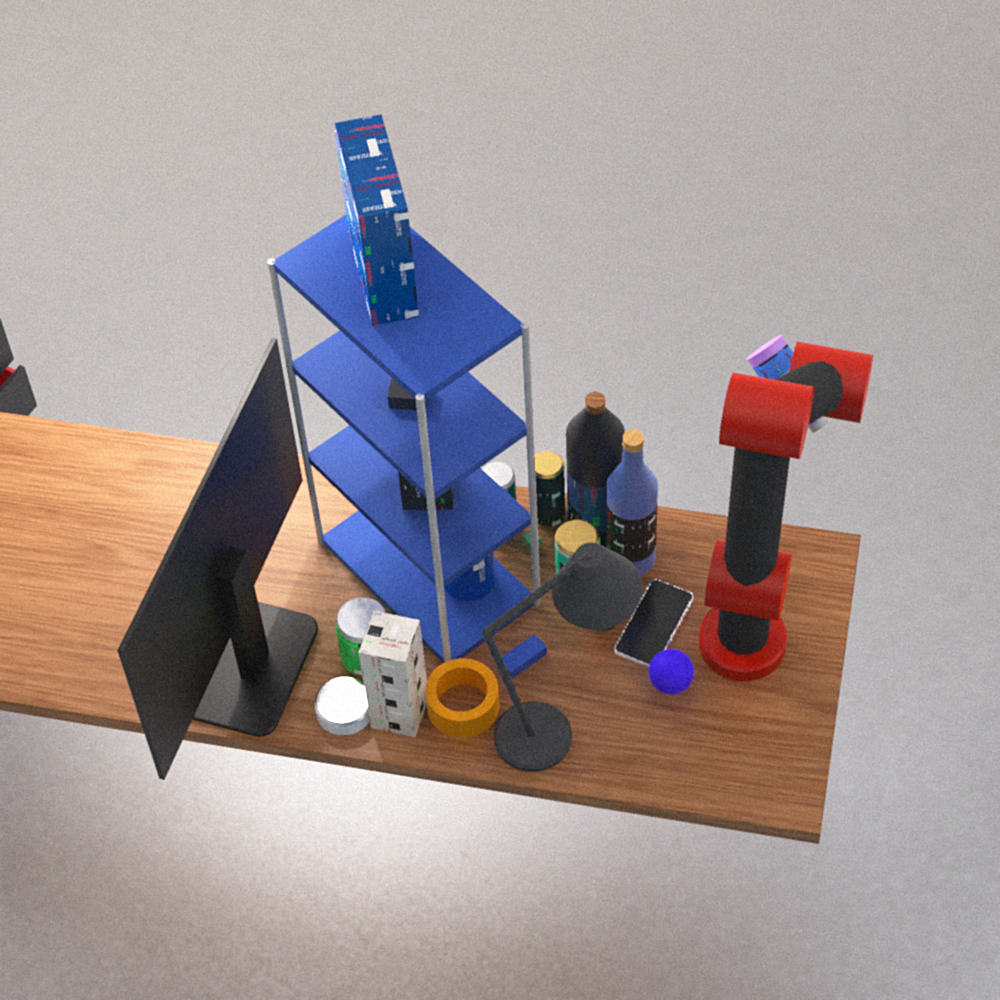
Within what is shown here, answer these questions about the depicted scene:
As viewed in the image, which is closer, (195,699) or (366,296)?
(366,296)

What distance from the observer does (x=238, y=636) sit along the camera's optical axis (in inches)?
127.72

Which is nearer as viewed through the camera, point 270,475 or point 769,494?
point 769,494

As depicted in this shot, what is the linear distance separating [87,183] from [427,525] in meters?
2.10

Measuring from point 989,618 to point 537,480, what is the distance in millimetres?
1240

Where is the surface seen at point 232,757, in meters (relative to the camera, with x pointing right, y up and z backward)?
(-0.494, -0.476, -4.134)

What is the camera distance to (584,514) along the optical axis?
3.41 meters

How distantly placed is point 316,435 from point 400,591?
3.945ft

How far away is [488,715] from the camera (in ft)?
10.71

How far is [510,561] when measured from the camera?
136.44 inches

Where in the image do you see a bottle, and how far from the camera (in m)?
(633, 506), 3.291 m

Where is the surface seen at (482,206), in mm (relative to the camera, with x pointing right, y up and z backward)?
(-39, 647, -4933)

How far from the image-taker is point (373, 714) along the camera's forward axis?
326.3cm

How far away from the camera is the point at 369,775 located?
4100mm

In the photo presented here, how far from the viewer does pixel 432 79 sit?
5.18 meters

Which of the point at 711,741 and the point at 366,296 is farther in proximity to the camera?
the point at 711,741

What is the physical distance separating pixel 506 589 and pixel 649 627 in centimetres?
22.7

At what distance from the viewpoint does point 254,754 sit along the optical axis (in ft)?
13.57

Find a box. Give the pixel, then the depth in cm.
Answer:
[377,219], 274.8 cm
